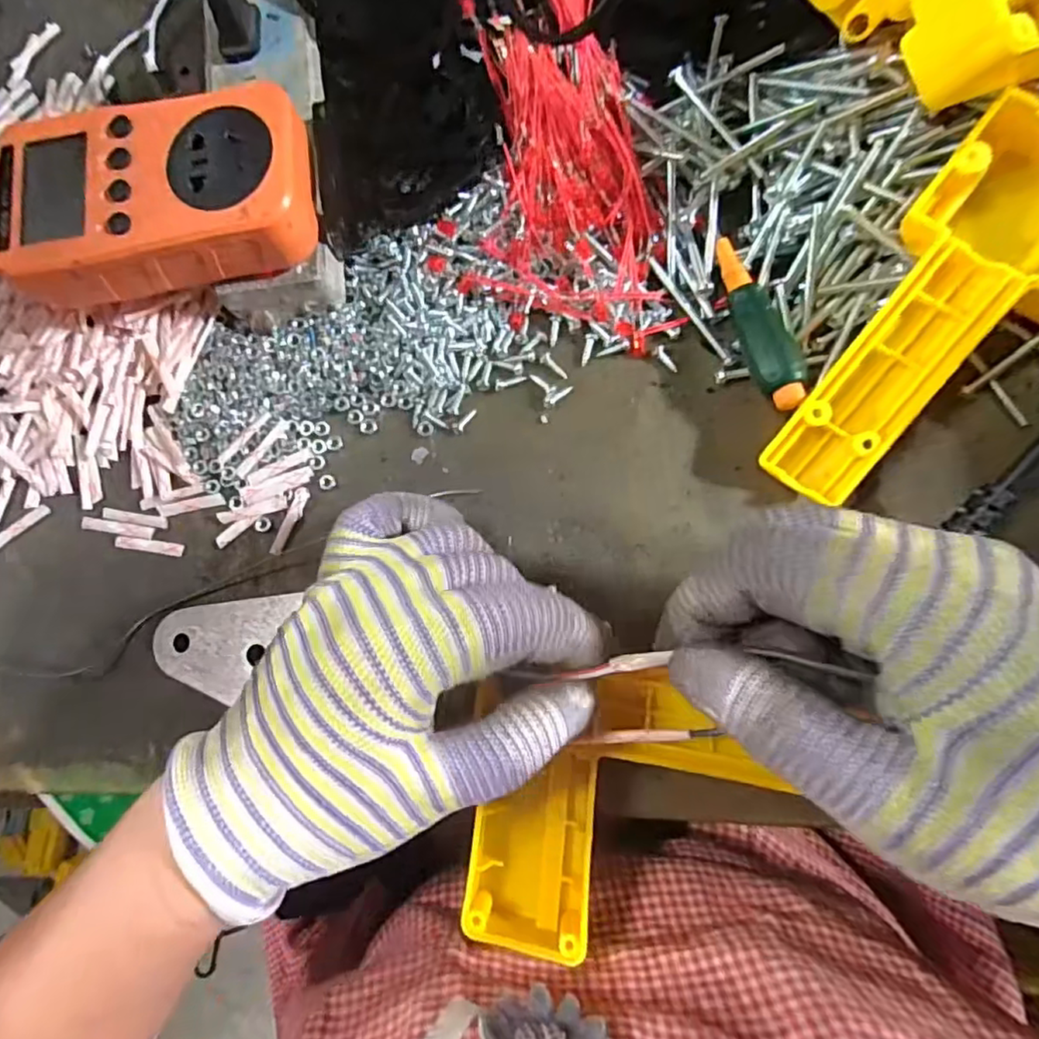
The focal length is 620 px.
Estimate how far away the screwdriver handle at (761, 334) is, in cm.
24.8
